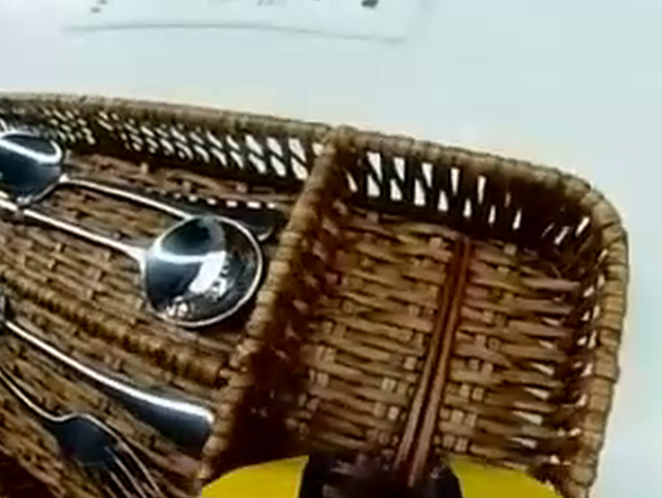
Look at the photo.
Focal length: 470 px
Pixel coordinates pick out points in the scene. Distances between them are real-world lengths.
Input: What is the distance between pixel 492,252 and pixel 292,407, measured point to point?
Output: around 8.9cm
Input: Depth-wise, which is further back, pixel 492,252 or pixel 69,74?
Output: pixel 69,74
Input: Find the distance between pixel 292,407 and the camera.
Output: around 15.2cm
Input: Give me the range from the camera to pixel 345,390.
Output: around 15.3cm
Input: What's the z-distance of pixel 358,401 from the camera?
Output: around 15.1cm
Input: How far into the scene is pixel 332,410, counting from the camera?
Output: around 15.1cm
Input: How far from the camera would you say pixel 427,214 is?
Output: around 16.9cm
